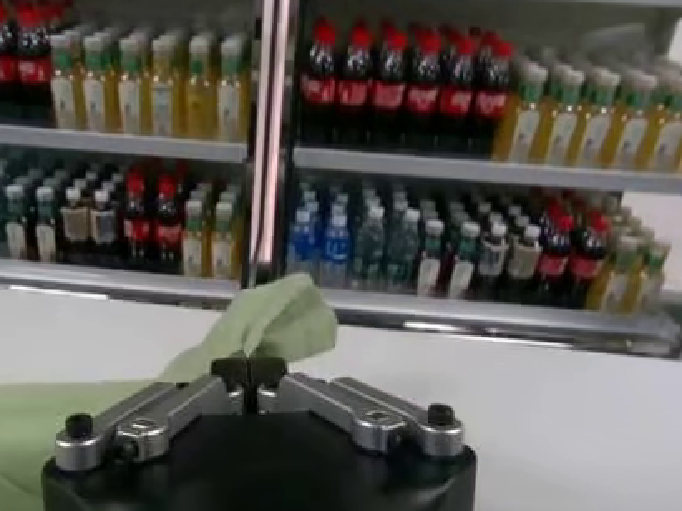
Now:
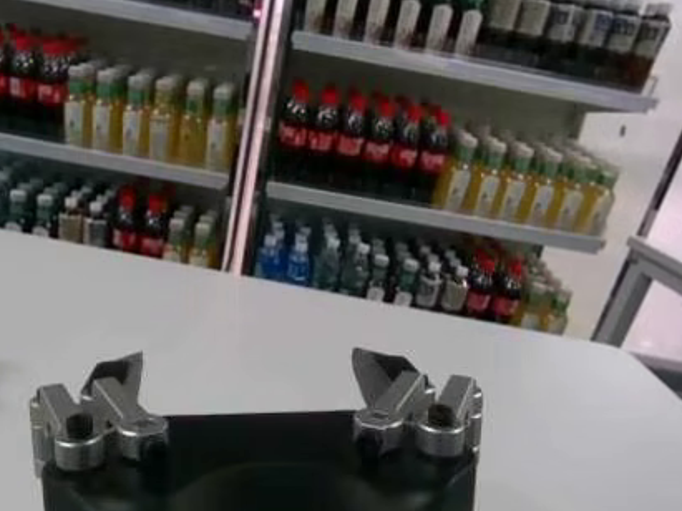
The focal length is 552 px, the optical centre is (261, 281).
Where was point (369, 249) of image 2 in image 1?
[418, 216]
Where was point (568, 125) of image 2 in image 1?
[654, 37]
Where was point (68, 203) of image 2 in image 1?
[71, 195]
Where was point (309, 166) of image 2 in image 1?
[342, 125]
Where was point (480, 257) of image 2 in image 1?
[551, 212]
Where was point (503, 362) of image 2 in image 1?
[681, 441]
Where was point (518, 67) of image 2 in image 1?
out of view
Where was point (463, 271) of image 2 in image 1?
[534, 231]
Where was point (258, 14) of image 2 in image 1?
out of view
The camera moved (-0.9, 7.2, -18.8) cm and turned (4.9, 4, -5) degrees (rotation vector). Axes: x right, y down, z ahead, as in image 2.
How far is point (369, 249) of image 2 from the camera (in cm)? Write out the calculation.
Same point in image 1: (418, 216)
Lens distortion: small
Without the rotation = (418, 216) rotated by (-4.9, -4, 5) degrees = (379, 276)
Shift in y = 276 − 249 = 27 px
Pixels from centre = 276 − 281 = -5 px
Depth = (focal length × move down − pixels from centre × move ahead) / shift = (552 × 7.2 − (-5) × (-18.8)) / 27 = (3974.4 − 94) / 27 = 3880.4 / 27 = 143.7 cm
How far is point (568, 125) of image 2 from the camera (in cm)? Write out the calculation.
Same point in image 1: (654, 37)
Lens distortion: small
Without the rotation = (654, 37) rotated by (-4.9, -4, 5) degrees = (604, 131)
Shift in x = 604 − 568 = 36 px
Pixels from centre = 604 − 261 = 343 px
Depth = (focal length × move right − pixels from centre × move ahead) / shift = (552 × (-0.9) − 343 × (-18.8)) / 36 = (-496.8 − (-6448.4)) / 36 = 5951.6 / 36 = 165.3 cm
